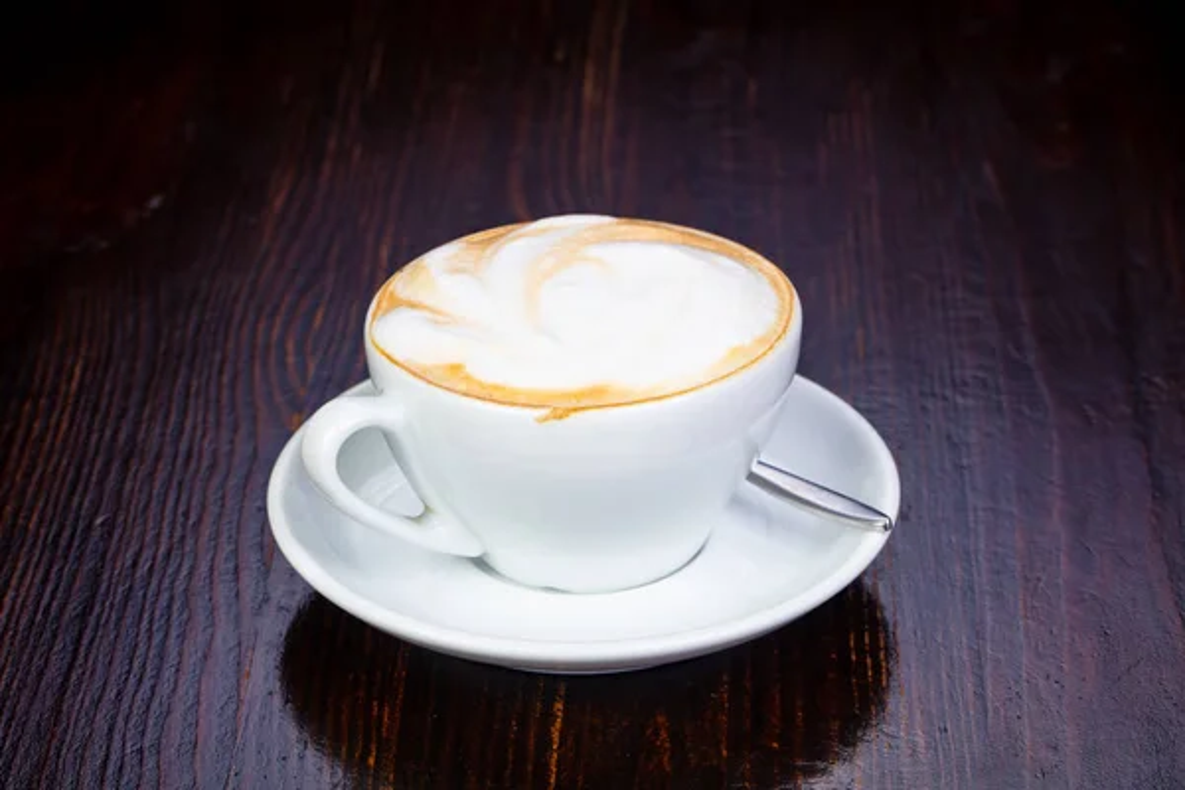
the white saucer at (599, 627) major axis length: 13.7 centimeters
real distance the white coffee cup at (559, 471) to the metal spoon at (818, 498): 7.3 centimeters
